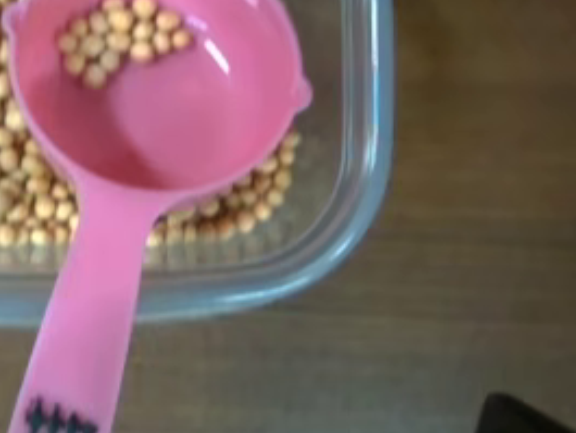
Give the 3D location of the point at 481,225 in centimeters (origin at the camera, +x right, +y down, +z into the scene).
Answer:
(6.9, 0.2, 27.7)

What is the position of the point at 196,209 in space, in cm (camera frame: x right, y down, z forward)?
(-2.8, -0.2, 21.1)

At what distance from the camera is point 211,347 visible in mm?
247

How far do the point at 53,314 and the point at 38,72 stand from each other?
0.066 meters

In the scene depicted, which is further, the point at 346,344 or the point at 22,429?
the point at 346,344

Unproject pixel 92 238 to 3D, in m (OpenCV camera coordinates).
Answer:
(-0.045, 0.005, 0.158)

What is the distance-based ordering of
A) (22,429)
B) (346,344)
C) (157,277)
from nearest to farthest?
(22,429) → (157,277) → (346,344)

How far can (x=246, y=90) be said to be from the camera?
0.647 ft

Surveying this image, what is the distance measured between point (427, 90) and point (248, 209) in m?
0.096

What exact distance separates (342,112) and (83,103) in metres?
0.071

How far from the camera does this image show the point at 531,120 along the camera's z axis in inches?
11.09

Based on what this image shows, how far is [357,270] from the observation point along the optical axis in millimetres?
262

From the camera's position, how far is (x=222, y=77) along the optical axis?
0.203 meters

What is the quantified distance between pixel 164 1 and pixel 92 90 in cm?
3.4

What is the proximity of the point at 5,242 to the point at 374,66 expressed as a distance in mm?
108

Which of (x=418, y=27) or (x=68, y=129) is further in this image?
(x=418, y=27)

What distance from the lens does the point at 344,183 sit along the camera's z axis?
7.29 inches

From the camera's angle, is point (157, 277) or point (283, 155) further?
point (283, 155)

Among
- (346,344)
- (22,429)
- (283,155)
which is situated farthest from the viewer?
(346,344)

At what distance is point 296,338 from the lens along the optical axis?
0.256m

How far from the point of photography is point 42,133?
15.9cm

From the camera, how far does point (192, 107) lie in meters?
0.202

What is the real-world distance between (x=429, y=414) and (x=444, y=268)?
0.053m
